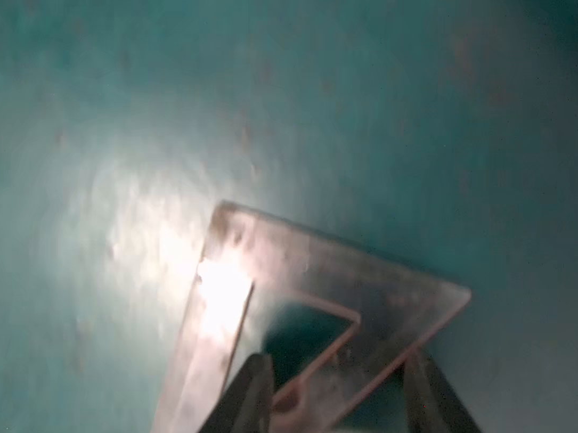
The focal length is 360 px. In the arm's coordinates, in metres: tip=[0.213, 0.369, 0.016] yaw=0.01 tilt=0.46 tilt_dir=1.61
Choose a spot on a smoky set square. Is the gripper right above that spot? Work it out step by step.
Smoky set square: at (332, 273)
Spot straight below the gripper: (329, 367)
Offset right in the picture ≈ 0.001 m
Offset up in the picture ≈ 0.025 m
Picture right, in the arm's axes = (cos(yaw), sin(yaw)) = (cos(0.01), sin(0.01)) = (1.000, 0.010)
Picture up, in the arm's axes = (-sin(yaw), cos(yaw)) = (-0.010, 1.000)
Move = offset right × picture right + offset up × picture up = 0.001 × (1.000, 0.010) + 0.025 × (-0.010, 1.000) = (0.001, 0.025) m
Goal = tip + move = (0.213, 0.369) + (0.001, 0.025) = (0.214, 0.394) m
Length of the move = √(0.001² + 0.025²) = 0.025 m
Lined up (within 0.02 m)? 0.025 ≥ 0.02, so no
